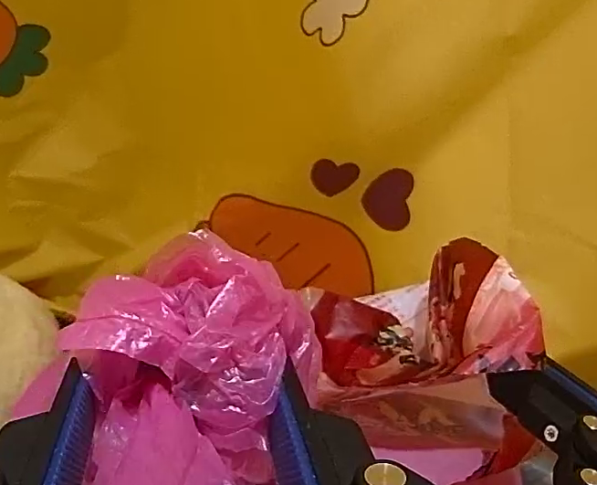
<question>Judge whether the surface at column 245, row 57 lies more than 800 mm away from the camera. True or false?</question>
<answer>False.</answer>
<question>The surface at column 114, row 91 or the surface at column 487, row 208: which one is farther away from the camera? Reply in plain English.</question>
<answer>Of the surface at column 114, row 91 and the surface at column 487, row 208, the one with the larger depth is the surface at column 114, row 91.</answer>
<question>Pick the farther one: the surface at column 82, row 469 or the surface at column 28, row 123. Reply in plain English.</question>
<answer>Seen from the camera, of the surface at column 82, row 469 and the surface at column 28, row 123 the further one is the surface at column 28, row 123.</answer>
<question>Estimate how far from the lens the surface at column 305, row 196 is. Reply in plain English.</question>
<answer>The depth at the surface at column 305, row 196 is 425 mm.</answer>
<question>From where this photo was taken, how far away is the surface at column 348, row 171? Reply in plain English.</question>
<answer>Looking through the camera, the surface at column 348, row 171 is about 411 mm away.</answer>
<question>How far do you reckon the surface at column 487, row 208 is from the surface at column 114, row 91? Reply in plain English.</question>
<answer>The straight-line distance between the surface at column 487, row 208 and the surface at column 114, row 91 is 332 mm.</answer>
